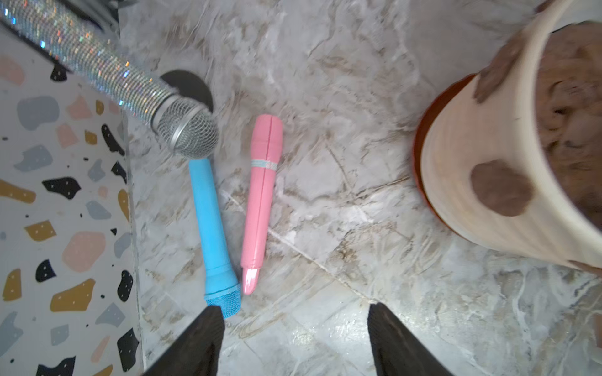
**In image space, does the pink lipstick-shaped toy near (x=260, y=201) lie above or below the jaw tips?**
Above

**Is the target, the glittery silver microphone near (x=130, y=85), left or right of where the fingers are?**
Left

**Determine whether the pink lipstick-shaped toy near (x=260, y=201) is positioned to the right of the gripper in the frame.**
No

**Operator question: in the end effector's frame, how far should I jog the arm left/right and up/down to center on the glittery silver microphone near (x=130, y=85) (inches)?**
Left by 5.3 in / up by 3.4 in

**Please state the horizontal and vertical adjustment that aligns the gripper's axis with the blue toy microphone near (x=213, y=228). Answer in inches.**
Left by 4.6 in / down by 3.3 in

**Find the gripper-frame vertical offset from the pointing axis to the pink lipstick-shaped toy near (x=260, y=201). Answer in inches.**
Down by 1.9 in

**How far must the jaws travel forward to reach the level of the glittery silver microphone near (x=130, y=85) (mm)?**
128 mm

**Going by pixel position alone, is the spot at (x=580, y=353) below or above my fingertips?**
Below

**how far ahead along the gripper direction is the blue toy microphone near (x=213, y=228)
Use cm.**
18.4 cm

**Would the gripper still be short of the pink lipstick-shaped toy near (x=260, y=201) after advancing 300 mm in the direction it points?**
No

